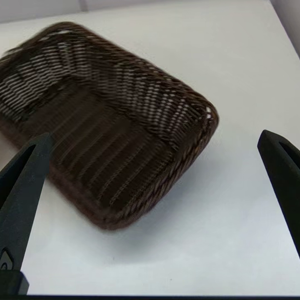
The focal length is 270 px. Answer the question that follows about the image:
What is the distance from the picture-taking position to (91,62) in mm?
462

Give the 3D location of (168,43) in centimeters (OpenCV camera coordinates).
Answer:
(3.8, -22.0, 56.1)

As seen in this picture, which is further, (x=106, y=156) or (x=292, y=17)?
(x=292, y=17)

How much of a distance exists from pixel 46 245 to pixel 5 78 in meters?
0.27

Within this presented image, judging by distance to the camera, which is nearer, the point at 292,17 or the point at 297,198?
the point at 297,198

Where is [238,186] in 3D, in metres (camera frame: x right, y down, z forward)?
(0.130, 0.054, 0.412)

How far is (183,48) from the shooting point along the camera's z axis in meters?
0.55

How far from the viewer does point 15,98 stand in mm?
439

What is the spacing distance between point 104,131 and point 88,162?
6.4 centimetres

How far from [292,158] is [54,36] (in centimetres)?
45.0

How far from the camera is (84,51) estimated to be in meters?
0.46

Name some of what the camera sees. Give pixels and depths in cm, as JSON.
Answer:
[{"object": "dark brown basket", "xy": [96, 120], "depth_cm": 46.1}]

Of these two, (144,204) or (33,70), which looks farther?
(33,70)

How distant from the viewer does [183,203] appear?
403 millimetres

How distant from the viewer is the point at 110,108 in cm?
47.3

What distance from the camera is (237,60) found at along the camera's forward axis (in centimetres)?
52.9

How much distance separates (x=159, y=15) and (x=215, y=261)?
51.5cm

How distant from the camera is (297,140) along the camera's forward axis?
1.454ft
